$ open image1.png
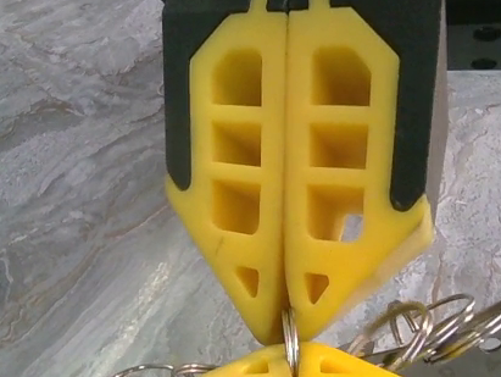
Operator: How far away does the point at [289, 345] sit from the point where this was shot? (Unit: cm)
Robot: 8.5 centimeters.
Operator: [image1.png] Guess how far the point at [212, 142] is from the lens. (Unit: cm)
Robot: 9.2 centimeters.
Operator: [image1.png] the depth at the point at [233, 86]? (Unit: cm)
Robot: 9.5 centimeters.
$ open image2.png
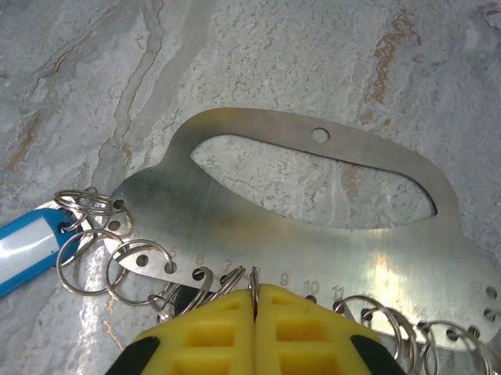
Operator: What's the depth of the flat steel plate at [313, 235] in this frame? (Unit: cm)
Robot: 11.9 centimeters.
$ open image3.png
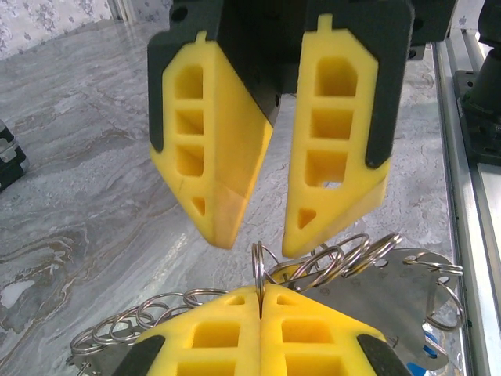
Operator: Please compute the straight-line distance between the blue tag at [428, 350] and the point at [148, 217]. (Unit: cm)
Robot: 21.9 centimeters.
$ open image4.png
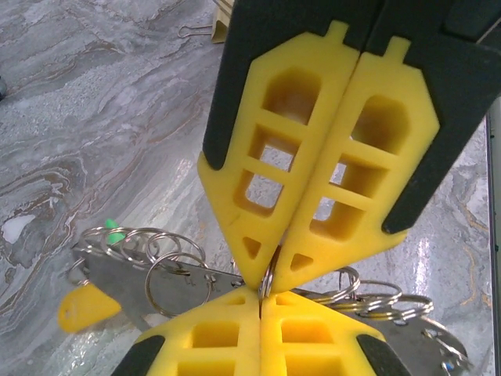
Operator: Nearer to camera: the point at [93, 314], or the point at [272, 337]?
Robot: The point at [272, 337].
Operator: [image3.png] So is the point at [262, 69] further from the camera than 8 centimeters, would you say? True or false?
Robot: True.
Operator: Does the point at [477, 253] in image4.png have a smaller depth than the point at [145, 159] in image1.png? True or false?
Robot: True.
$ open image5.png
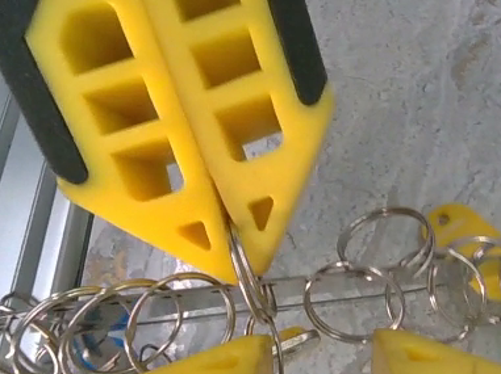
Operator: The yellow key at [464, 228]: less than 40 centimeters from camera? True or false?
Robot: True.
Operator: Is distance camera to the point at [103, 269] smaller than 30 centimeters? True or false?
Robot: True.
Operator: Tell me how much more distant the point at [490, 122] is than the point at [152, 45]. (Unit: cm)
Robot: 12.5 centimeters.
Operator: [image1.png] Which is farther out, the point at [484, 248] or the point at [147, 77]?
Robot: The point at [147, 77].
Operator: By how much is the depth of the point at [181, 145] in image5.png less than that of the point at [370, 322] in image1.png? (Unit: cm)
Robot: 12.0 centimeters.
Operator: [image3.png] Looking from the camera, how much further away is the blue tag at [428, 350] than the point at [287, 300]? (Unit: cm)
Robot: 3.8 centimeters.
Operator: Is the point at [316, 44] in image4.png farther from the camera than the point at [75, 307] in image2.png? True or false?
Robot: False.
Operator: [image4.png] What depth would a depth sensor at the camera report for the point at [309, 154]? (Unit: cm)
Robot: 6.6 centimeters.
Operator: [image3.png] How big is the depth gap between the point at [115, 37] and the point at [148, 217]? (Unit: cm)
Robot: 34.6 centimeters.
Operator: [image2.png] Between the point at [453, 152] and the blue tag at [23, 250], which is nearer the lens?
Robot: The blue tag at [23, 250].
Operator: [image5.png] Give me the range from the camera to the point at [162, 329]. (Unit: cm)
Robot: 20.8 centimeters.
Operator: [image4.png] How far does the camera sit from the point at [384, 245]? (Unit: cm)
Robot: 7.1 centimeters.
